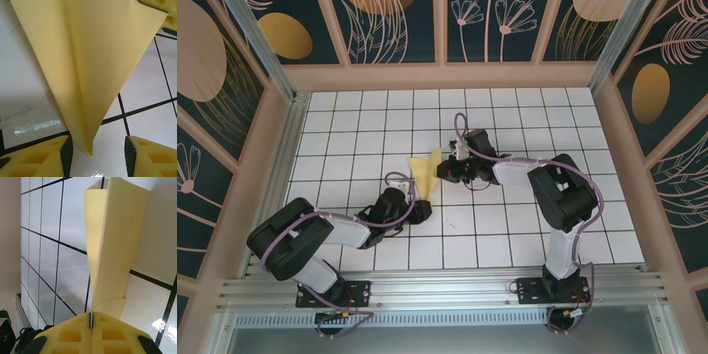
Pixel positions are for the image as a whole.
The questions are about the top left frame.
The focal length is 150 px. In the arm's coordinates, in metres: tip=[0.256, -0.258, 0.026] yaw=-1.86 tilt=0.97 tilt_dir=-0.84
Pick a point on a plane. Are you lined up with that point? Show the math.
Plane: at (90, 66)
Going straight down, the gripper lands at: (87, 141)
Gap right in the picture ≈ -0.012 m (measured parallel to the ground, though from here the point appears right of the landing spot)
Gap up in the picture ≈ 0.048 m
Picture right, in the arm's axes = (cos(yaw), sin(yaw)) = (cos(-1.86), sin(-1.86)) = (-0.285, -0.958)
Picture up, in the arm's axes = (-sin(yaw), cos(yaw)) = (0.958, -0.285)
Move = gap right × picture right + gap up × picture up = -0.012 × (-0.285, -0.958) + 0.048 × (0.958, -0.285) = (0.049, -0.002) m
New position = tip + move = (0.256, -0.258) + (0.049, -0.002) = (0.305, -0.260) m
Distance to move = √(0.049² + (-0.002)²) = 0.049 m
Lined up (within 0.02 m)? 0.049 ≥ 0.02, so no
